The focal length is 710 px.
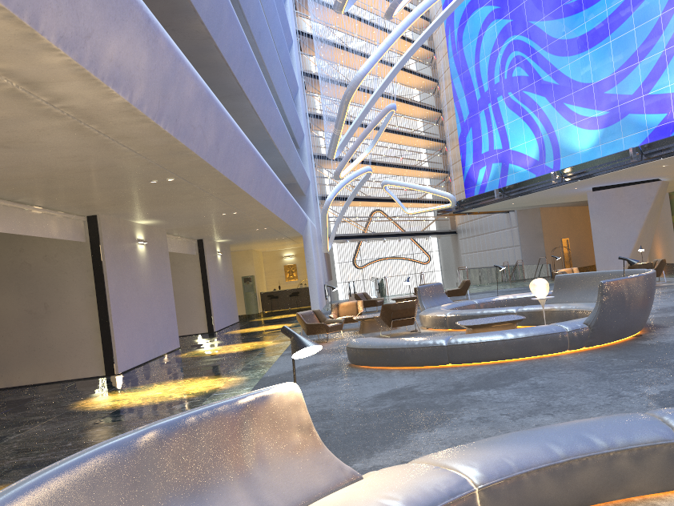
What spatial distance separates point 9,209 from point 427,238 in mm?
49564

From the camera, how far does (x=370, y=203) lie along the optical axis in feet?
166

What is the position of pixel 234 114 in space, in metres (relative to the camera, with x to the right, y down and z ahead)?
(-3.11, -4.18, 21.71)

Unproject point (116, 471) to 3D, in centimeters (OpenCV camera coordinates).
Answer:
(-88, 87, 284)

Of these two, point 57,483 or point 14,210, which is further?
point 14,210

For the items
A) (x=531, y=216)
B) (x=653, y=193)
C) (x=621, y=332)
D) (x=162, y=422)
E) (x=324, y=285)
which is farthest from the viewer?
(x=531, y=216)

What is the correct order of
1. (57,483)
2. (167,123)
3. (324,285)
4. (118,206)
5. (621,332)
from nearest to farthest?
(57,483), (167,123), (621,332), (118,206), (324,285)

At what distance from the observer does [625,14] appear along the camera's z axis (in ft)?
87.9

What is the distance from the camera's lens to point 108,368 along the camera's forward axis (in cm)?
1518

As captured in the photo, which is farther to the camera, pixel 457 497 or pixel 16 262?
pixel 16 262

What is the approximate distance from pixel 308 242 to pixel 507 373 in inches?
893

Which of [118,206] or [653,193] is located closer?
[118,206]

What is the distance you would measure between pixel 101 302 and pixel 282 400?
40.5ft

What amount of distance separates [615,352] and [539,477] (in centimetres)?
643

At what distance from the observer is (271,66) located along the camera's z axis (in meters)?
24.3

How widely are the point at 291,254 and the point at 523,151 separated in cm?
1532

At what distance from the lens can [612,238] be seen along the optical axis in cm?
3207

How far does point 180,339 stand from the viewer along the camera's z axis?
2459cm

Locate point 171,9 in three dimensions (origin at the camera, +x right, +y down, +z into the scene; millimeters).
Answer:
(-3015, -4452, 13155)

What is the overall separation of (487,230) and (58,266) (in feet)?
131

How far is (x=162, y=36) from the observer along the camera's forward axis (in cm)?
728

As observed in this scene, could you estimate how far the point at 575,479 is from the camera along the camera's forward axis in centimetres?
398

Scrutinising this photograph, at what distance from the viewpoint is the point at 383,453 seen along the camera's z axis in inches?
235
